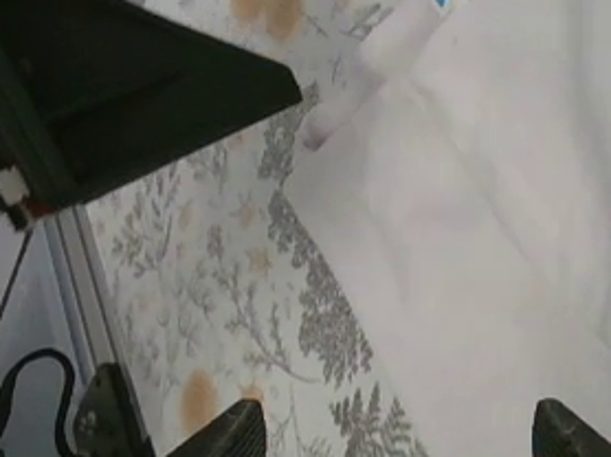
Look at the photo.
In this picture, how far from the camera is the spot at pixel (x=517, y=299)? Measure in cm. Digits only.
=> 27.2
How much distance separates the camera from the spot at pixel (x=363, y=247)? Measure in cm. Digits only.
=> 34.7
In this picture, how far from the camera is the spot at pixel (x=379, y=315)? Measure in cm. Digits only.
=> 33.3
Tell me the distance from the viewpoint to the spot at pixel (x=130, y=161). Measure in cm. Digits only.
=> 26.2
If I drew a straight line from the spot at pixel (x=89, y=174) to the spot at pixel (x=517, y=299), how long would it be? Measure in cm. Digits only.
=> 13.5
